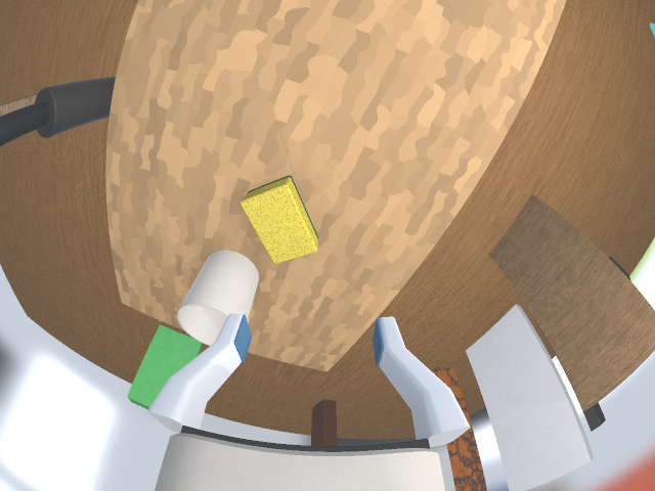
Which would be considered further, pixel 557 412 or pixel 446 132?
pixel 557 412

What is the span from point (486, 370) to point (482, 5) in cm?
247.1

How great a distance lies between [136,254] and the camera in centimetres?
36.1

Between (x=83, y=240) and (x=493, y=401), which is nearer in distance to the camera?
(x=83, y=240)

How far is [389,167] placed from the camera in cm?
29.0

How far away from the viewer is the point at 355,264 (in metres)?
0.372

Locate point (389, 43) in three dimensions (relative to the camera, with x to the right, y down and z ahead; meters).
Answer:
(0.066, -0.217, 0.208)

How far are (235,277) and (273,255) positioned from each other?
0.062m

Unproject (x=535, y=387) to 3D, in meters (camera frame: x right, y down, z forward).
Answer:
(1.571, 1.069, 1.252)

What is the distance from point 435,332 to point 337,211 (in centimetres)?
197.7

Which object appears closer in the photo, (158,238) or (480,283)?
(158,238)

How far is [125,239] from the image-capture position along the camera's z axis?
0.344 m

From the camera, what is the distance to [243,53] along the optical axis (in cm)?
21.2

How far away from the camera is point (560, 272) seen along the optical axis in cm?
90.4

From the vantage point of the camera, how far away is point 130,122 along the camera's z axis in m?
0.240

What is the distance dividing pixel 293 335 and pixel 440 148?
405mm

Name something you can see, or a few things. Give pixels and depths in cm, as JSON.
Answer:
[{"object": "mug", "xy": [219, 293], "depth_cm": 28.8}, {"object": "sponge", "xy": [280, 220], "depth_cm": 29.1}]

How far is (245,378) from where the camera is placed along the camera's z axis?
7.765 ft
